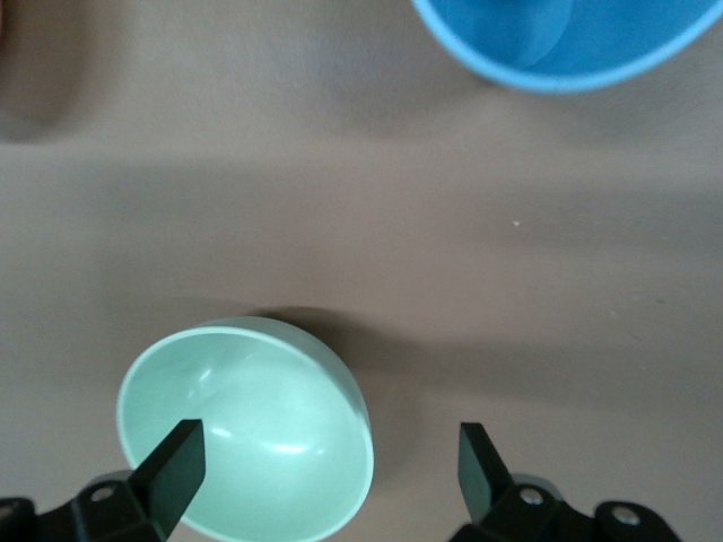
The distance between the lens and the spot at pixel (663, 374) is 24 centimeters.
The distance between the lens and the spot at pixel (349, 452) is 24 centimeters.
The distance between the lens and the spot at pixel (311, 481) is 26 centimeters.
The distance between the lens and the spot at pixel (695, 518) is 26 centimeters.
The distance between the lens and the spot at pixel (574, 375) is 24 centimeters.
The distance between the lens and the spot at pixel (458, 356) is 25 centimeters.
